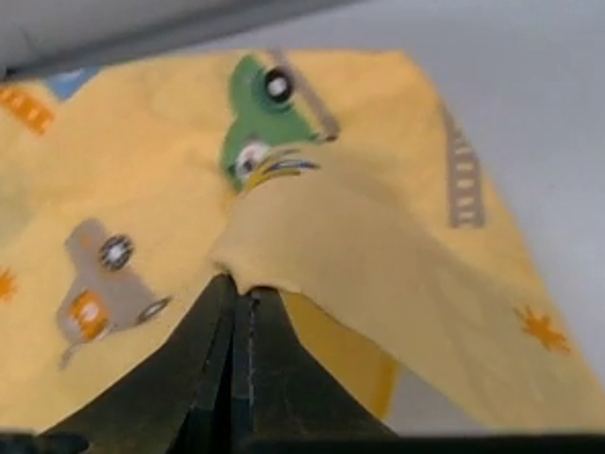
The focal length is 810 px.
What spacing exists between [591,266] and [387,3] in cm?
25.5

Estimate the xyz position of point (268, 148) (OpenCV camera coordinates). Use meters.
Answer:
(-0.017, -0.040, 0.406)

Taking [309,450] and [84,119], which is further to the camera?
[84,119]

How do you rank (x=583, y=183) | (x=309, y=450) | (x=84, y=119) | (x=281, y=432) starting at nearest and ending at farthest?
(x=309, y=450)
(x=281, y=432)
(x=84, y=119)
(x=583, y=183)

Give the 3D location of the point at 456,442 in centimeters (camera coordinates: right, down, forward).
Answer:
(0.6, 0.9, 3.4)

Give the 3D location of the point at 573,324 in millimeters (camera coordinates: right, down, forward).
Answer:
(150, 54, 458)

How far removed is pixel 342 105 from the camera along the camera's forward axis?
40.6 centimetres

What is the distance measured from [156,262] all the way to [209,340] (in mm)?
299

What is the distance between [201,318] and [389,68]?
0.314m

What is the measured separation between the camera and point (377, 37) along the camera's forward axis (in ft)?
1.955

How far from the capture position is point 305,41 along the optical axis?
636mm

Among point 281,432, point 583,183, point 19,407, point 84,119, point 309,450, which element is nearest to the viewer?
point 309,450

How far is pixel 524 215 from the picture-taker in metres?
0.491

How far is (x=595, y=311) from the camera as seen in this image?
0.454m

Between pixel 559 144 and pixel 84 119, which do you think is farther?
pixel 559 144

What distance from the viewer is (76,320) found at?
40.1 cm

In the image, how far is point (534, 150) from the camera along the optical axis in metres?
0.500

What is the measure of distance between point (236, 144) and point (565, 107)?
0.701 ft

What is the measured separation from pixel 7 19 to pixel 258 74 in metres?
0.442

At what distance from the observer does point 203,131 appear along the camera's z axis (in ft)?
1.373

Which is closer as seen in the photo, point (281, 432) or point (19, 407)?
point (281, 432)

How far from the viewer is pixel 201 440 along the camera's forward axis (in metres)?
0.080

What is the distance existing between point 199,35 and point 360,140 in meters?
0.365
